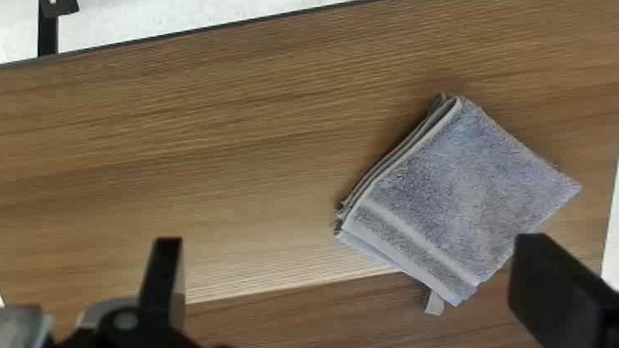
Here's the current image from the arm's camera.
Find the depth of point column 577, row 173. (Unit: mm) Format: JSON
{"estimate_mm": 647}
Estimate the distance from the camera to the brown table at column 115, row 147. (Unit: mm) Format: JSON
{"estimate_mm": 554}
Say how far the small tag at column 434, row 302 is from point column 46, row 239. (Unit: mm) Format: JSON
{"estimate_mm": 421}
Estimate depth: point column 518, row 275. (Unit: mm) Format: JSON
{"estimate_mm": 165}
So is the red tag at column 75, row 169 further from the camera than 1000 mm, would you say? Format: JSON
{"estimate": null}
